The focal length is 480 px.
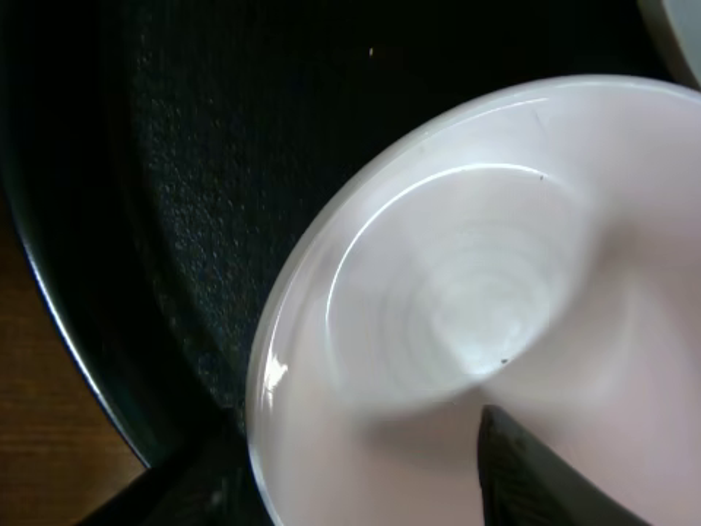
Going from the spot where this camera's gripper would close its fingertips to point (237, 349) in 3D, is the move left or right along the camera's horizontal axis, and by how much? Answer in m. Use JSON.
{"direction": "left", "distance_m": 0.033}

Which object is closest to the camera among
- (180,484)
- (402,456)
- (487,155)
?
(180,484)

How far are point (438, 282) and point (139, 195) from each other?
0.079 m

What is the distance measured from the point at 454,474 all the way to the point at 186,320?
8.6 cm

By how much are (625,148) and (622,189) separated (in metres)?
0.015

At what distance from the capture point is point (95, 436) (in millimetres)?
137

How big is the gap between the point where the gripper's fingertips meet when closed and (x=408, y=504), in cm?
4.3

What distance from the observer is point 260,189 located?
122 mm

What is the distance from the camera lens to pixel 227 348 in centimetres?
13.1

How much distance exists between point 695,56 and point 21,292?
188 mm

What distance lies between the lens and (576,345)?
0.128 m

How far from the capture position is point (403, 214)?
11.3 centimetres

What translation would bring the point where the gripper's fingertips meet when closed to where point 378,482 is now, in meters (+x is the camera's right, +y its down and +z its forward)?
(0.006, 0.023, 0.026)

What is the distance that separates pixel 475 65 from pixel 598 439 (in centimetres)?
10.5

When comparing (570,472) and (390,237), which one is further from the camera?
(390,237)

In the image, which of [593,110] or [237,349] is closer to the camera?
[593,110]

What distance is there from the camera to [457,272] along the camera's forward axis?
4.77 inches

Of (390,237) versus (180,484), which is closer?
(180,484)

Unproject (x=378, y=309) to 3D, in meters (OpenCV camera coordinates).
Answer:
(0.007, 0.012, 0.123)

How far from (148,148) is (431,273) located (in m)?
0.077

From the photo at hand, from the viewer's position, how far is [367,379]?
12.6cm

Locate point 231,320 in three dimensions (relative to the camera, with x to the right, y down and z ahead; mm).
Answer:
(-32, 16, 130)

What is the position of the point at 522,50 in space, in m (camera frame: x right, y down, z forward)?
(0.044, -0.054, 0.119)

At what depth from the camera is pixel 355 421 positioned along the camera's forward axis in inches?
4.84

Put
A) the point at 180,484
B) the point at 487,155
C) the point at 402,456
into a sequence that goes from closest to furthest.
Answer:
the point at 180,484 → the point at 487,155 → the point at 402,456

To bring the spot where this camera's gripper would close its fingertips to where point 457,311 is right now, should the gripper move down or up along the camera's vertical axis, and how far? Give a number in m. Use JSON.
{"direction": "up", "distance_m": 0.021}

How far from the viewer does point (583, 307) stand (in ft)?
0.411
